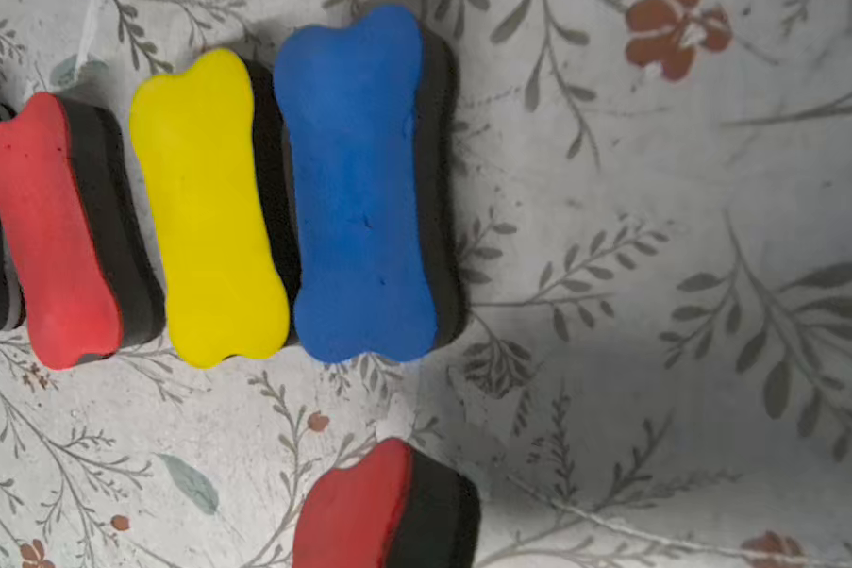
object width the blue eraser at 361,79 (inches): 1.4
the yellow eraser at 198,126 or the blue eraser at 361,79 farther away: yellow eraser
